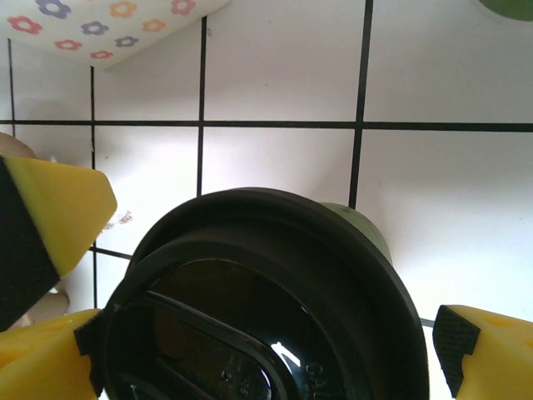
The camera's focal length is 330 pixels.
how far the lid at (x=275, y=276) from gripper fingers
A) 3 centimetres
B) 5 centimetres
A
